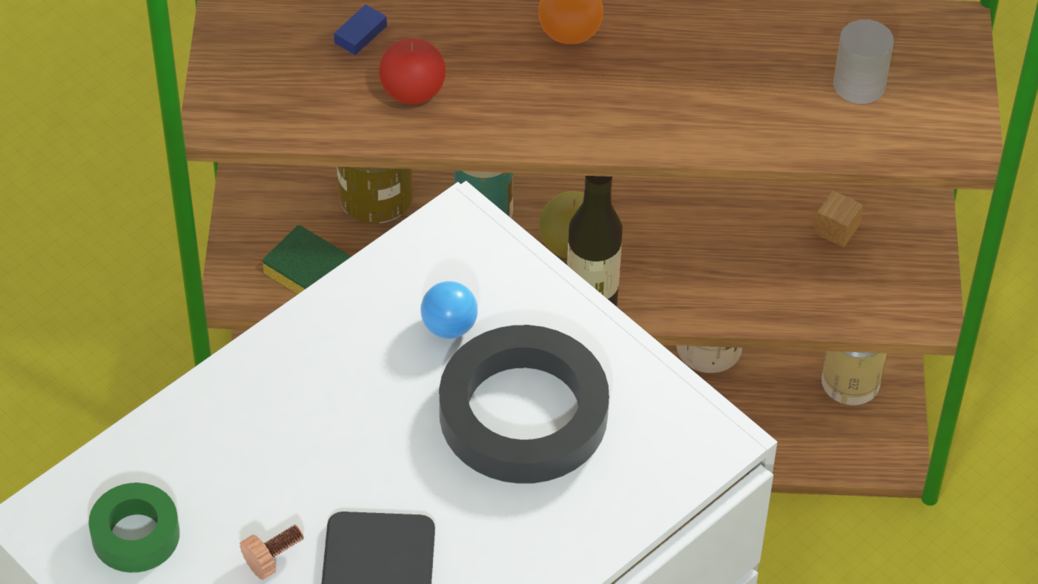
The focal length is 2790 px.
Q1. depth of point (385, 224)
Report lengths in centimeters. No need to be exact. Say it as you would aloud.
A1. Three hundred twenty-nine centimetres.

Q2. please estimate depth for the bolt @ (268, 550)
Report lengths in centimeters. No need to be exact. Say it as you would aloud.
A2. One hundred seventy-nine centimetres.

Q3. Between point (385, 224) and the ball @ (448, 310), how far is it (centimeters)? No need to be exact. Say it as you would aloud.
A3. One hundred forty centimetres.

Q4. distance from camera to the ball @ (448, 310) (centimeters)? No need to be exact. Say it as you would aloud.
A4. One hundred ninety centimetres.

